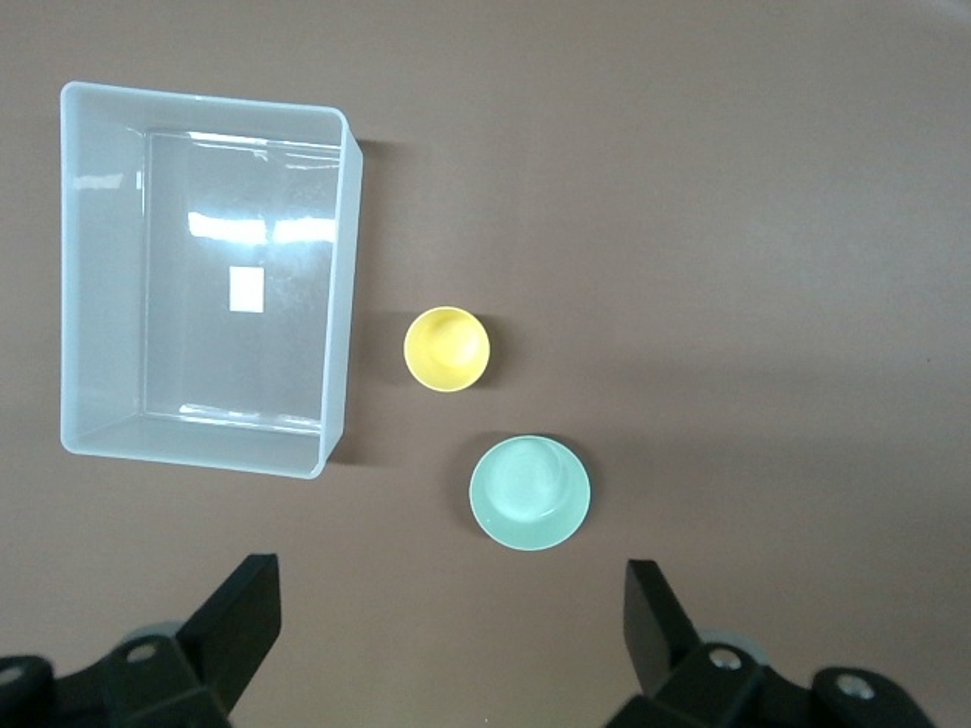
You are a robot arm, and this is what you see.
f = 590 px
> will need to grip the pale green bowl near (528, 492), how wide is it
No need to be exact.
About 5 inches
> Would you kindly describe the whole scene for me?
A translucent rectangular bin, a small yellow cup and a light turquoise bowl sit on a plain brownish-grey surface, seen from above. Two black gripper fingers reach in from the bottom corners. Bright light reflections and a small white rectangle show inside the bin.
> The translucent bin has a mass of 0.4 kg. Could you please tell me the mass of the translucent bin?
0.4 kg
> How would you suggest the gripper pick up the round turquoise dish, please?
Grasp it gently by the rim.
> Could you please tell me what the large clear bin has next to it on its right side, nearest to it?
The small yellow cup is next to the bin on its right.
